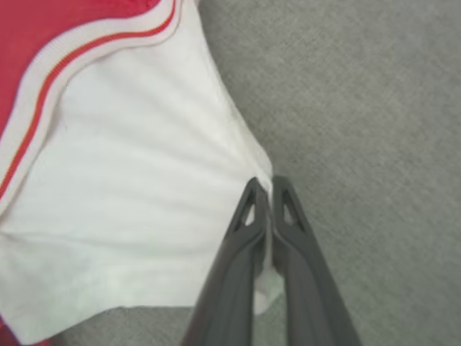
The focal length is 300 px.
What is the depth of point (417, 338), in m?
0.14
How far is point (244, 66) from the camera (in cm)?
14.3
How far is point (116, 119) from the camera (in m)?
0.13
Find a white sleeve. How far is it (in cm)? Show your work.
Position in the image: (129, 195)
Opposite edges: (25, 343), (217, 71)
Apparent size = sqrt((217 - 25)^2 + (343 - 71)^2) = 333 px
Physical size ≈ 13.2 cm
Depth = focal length * physical size / apparent size = 300 * 13.2 / 333 = 11.9 cm
